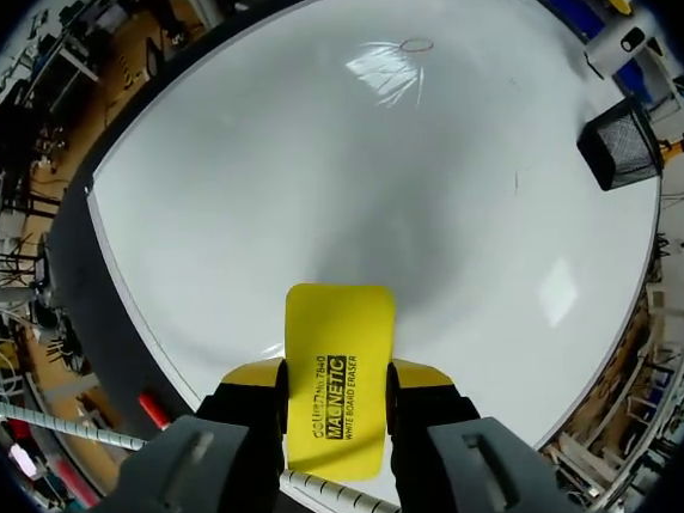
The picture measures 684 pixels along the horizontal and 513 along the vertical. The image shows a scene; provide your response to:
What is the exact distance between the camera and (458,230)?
0.559ft

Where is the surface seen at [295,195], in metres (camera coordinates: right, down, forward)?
(-0.033, -0.043, 0.174)

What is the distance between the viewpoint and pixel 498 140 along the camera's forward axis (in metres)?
0.172

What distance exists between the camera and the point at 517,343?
0.165m

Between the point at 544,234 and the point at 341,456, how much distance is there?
0.729ft

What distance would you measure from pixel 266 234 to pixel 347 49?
0.189m

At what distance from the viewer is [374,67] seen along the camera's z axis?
177 mm

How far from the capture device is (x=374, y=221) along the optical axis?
172 millimetres

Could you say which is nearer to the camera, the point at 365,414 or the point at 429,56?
the point at 365,414

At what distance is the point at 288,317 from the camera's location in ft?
0.332

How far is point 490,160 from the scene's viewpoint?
0.563ft

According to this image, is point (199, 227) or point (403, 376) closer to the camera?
point (403, 376)

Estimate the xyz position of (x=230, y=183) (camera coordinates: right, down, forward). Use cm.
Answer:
(-8.6, -5.6, 17.6)

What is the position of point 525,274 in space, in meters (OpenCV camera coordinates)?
(0.151, 0.015, 0.167)

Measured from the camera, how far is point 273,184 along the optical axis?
6.90 inches

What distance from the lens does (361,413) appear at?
3.58 inches

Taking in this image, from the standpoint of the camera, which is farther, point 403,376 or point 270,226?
point 270,226

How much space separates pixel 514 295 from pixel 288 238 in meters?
0.182

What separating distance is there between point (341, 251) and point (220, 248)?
91 millimetres

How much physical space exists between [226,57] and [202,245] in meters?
0.202

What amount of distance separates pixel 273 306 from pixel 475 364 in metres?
0.161
